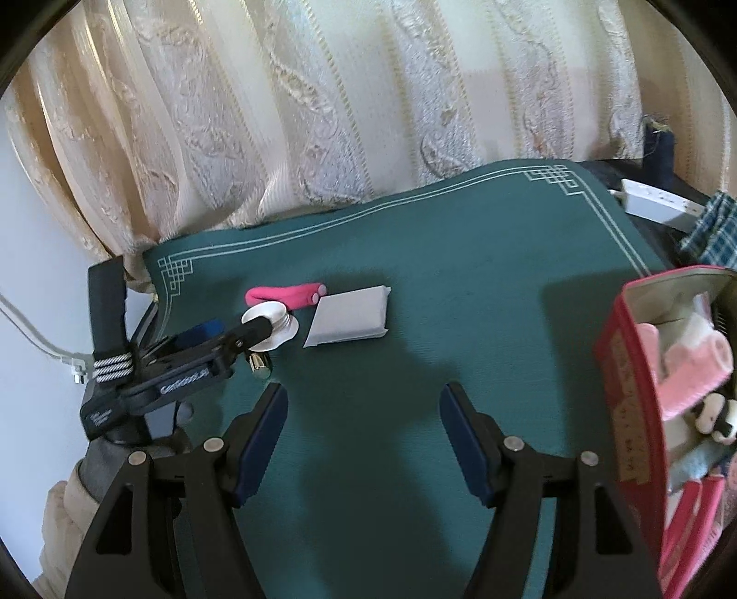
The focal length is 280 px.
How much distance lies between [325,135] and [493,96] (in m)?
0.23

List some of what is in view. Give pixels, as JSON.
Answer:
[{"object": "blue checked cloth", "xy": [713, 230]}]

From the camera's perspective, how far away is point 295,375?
0.25m

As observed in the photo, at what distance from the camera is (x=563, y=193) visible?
254mm

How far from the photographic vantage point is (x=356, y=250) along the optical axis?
343mm

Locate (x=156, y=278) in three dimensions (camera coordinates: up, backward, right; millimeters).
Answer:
(71, -457, -416)

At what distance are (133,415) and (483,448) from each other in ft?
0.63

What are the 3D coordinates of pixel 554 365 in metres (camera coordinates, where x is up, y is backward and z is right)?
(-0.036, -0.164, 0.136)

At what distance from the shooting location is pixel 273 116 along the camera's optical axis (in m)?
0.29

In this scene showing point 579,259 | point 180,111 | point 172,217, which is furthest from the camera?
point 172,217

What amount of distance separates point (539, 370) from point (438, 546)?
5.30 inches

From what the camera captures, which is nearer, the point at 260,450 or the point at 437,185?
the point at 260,450

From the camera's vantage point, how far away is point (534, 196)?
0.888 ft

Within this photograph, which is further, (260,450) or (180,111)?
(180,111)

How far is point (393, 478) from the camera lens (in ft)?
0.54

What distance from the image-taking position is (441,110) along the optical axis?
267 mm

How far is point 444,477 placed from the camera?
0.496 feet

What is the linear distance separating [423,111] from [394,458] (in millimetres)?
356
